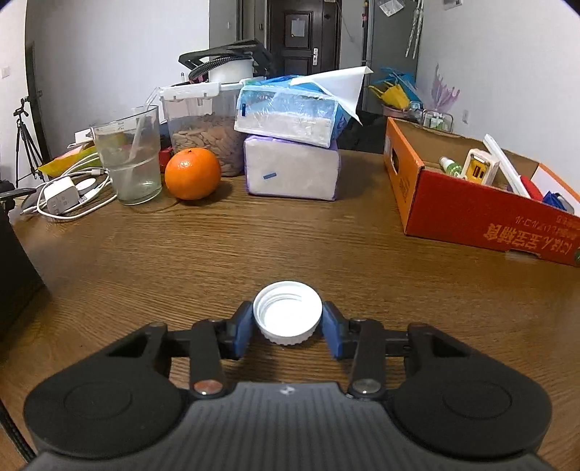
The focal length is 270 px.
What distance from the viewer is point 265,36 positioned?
3419 millimetres

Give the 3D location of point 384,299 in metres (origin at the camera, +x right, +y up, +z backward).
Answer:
(0.069, -0.042, -0.187)

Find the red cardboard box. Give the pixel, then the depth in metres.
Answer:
(471,214), 0.213 metres

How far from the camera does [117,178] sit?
0.865 feet

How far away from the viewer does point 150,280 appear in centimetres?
19.5

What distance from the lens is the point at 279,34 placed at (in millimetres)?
3408

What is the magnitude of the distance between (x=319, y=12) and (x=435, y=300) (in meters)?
4.674

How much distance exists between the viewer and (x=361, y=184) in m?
0.332

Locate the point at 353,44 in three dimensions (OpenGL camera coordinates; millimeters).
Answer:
(1013, 3130, -3386)

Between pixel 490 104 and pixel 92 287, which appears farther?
pixel 490 104

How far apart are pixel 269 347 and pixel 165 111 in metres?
0.304

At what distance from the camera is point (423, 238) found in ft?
0.802

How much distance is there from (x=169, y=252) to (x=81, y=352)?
11.6 centimetres

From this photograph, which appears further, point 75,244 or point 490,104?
point 490,104

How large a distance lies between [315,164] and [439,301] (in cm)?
17.6

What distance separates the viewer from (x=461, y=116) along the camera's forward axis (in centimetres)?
140.9

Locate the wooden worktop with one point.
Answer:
(254,254)

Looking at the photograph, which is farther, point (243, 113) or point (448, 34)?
point (448, 34)

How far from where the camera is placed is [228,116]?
287 millimetres
